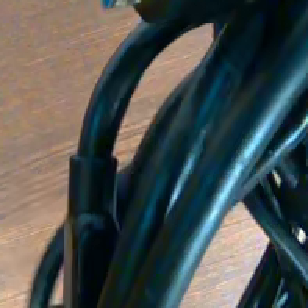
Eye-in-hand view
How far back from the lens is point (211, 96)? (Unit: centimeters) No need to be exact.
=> 8 cm
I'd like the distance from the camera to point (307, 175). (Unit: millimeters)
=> 125 mm
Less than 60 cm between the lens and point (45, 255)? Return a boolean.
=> true
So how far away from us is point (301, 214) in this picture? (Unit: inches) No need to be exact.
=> 5 in
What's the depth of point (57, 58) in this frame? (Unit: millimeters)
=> 391 mm
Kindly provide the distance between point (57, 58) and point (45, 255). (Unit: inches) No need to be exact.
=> 6 in
